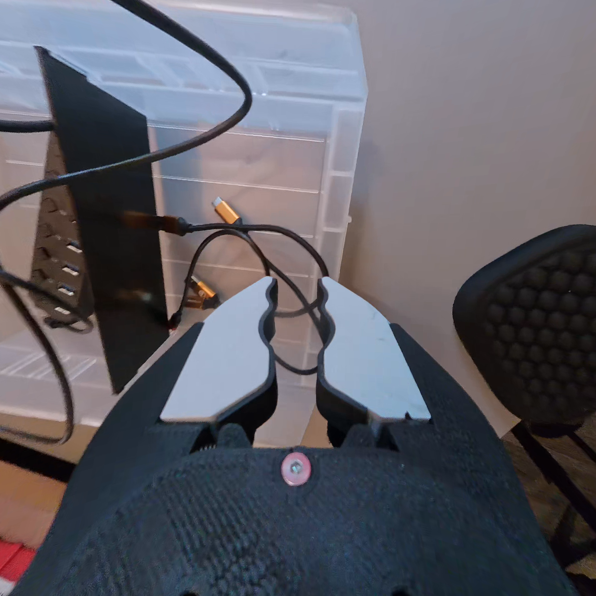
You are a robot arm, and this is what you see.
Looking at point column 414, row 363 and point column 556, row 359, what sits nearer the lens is point column 414, row 363.
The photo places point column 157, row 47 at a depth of 105 millimeters.
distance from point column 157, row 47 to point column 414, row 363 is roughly 160 millimeters
